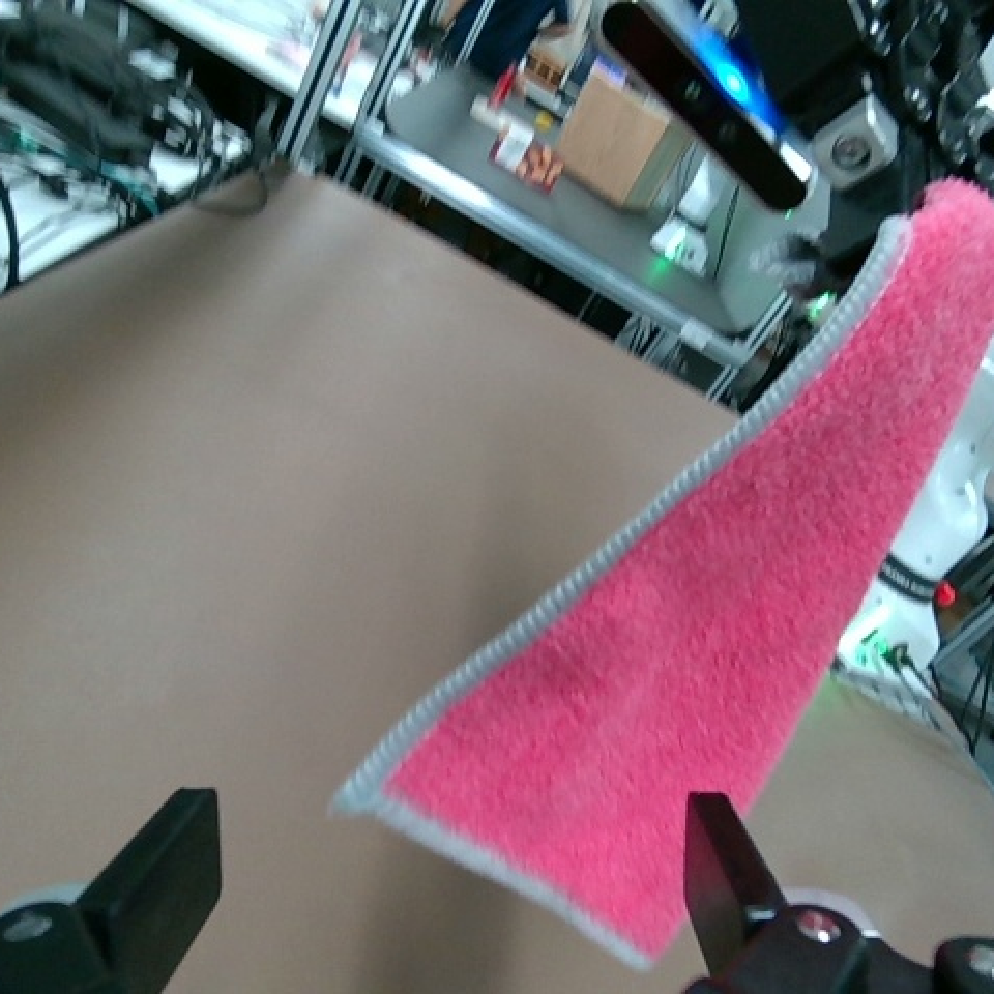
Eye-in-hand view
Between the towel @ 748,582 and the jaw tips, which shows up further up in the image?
the towel @ 748,582
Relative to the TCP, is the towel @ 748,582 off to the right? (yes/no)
yes
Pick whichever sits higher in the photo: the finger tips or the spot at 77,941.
the finger tips
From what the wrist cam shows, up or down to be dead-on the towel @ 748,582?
up
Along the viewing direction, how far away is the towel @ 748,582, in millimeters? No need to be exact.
172
